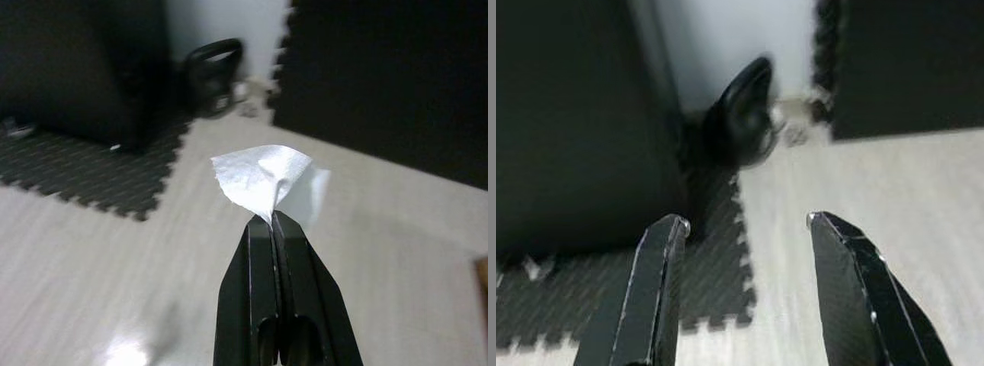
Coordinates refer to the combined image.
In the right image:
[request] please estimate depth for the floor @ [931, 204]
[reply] The camera is 38.6 inches from the floor @ [931, 204].
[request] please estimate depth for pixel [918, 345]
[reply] The camera is 2.8 inches from pixel [918, 345].
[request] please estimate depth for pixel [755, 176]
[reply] The camera is 42.0 inches from pixel [755, 176].
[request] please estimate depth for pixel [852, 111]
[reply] The camera is 40.4 inches from pixel [852, 111].
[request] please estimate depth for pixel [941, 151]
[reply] The camera is 42.1 inches from pixel [941, 151].
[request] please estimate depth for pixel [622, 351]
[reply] The camera is 2.6 inches from pixel [622, 351].
